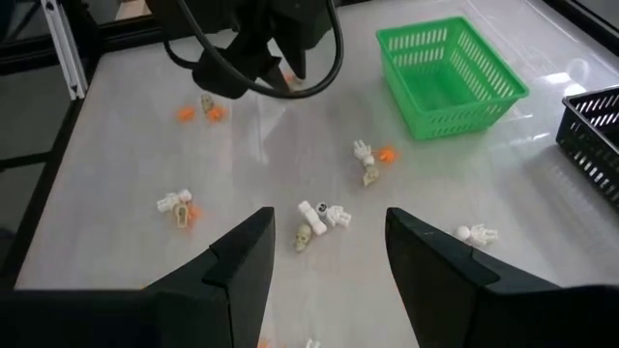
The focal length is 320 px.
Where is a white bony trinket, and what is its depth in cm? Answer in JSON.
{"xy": [319, 227], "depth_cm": 29.4}
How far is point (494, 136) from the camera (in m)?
0.346
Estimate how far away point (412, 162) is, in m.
0.338
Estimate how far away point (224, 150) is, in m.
0.377
